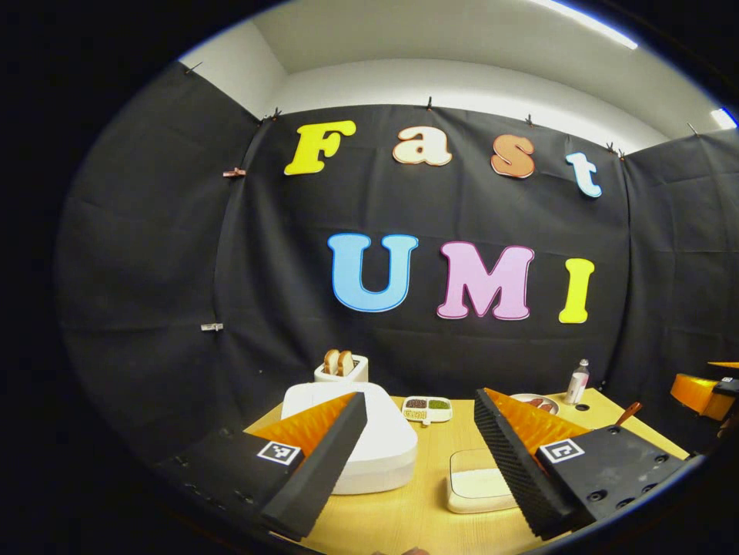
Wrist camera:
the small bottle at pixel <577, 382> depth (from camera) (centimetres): 51.0
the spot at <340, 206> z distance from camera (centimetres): 91.0
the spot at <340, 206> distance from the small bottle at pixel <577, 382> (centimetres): 111.7
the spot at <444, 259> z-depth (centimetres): 83.6
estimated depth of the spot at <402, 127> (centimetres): 87.3
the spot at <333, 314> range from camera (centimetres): 91.0
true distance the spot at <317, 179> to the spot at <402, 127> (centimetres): 43.8
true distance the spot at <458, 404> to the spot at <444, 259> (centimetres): 58.9
